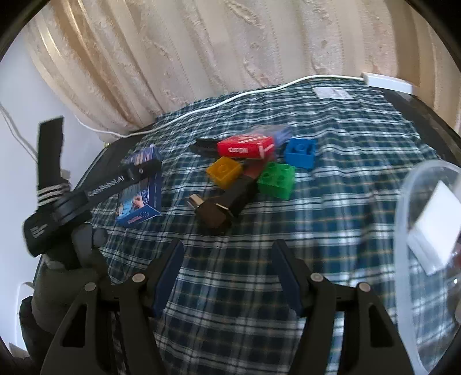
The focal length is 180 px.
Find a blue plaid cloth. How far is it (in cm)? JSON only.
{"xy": [228, 319], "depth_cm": 11.9}
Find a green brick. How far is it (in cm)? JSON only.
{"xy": [276, 180], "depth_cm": 16.8}
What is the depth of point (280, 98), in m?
0.33
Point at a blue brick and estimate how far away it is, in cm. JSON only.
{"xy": [300, 151], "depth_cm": 18.1}
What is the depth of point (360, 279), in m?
0.10
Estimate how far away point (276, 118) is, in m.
0.28
